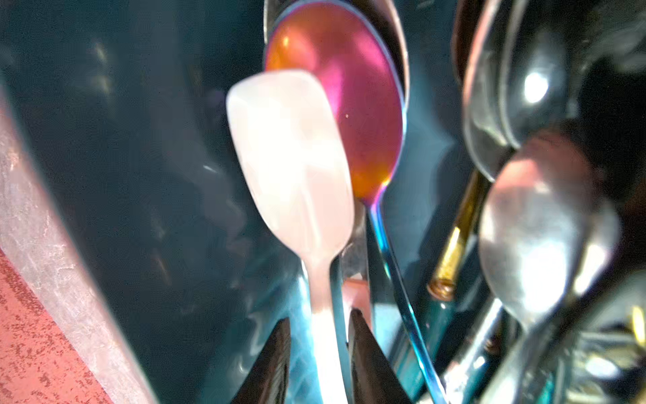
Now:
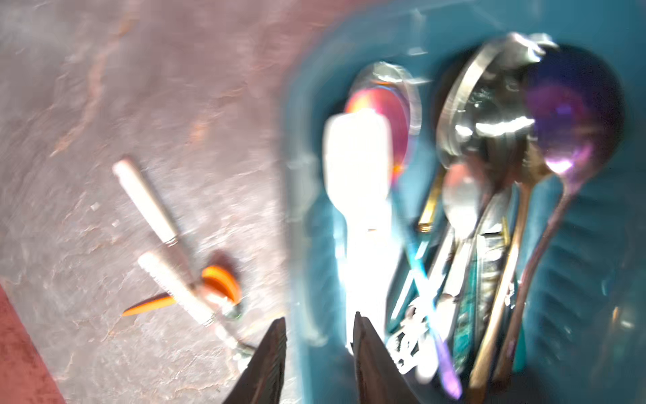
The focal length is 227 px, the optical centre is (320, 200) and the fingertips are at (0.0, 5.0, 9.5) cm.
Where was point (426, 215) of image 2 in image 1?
[448, 264]
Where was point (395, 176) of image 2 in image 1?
[372, 198]
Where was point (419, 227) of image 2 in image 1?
[433, 286]
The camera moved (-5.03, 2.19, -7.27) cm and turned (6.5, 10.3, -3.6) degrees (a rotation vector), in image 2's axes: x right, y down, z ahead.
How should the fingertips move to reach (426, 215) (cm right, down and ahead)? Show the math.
Same point in image 1: (448, 264)
Lens distortion: small
Corrected for the turn = (448, 264) rotated by (-6.5, -10.3, 3.6) degrees = (398, 293)
Shift in y = 293 − 215 = 78 px
Pixels from centre = 293 − 200 = 93 px
Depth = (focal length × move down − pixels from centre × move ahead) / shift = (227 × 2.19 − 93 × (-7.27)) / 78 = (497.13 − (-676.11)) / 78 = 1173.24 / 78 = 15.0 cm
Right of the camera = (x − centre x) × depth / focal length = (426 − 320) × 15.0 / 227 = 7.0 cm
Down from the camera = (y − centre y) × depth / focal length = (215 − 200) × 15.0 / 227 = 1.0 cm
Offset = (right, down, depth) − fingertips = (7.0, 1.0, 15.0) − (0.0, 5.0, 9.5) = (7.0, -4.0, 5.5) cm
Between the fingers? no
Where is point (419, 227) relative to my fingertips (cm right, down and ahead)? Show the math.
Same point in image 1: (433, 286)
Lens distortion: small
Corrected for the turn = (433, 286) rotated by (-6.5, -10.3, 3.6) degrees = (384, 315)
Shift in y = 315 − 227 = 88 px
Pixels from centre = 315 − 200 = 115 px
Depth = (focal length × move down − pixels from centre × move ahead) / shift = (227 × 2.19 − 115 × (-7.27)) / 88 = (497.13 − (-836.05)) / 88 = 1333.18 / 88 = 15.1 cm
Right of the camera = (x − centre x) × depth / focal length = (419 − 320) × 15.1 / 227 = 6.6 cm
Down from the camera = (y − centre y) × depth / focal length = (227 − 200) × 15.1 / 227 = 1.8 cm
Offset = (right, down, depth) − fingertips = (6.6, 1.8, 15.1) − (0.0, 5.0, 9.5) = (6.6, -3.2, 5.6) cm
Between the fingers? no
